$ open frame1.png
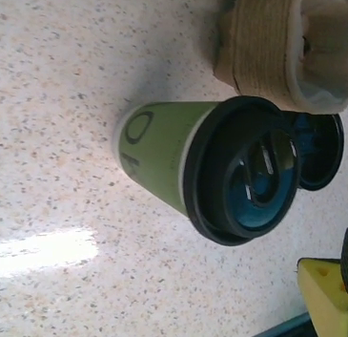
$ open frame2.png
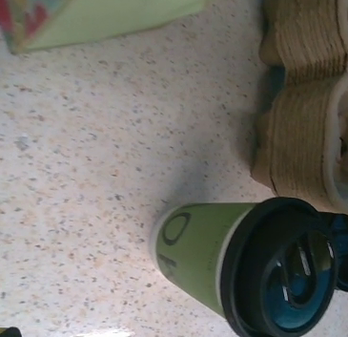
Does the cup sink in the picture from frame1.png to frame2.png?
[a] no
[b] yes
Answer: b
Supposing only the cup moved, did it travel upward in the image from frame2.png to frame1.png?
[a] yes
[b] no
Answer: a
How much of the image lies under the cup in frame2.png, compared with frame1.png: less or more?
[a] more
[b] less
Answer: b
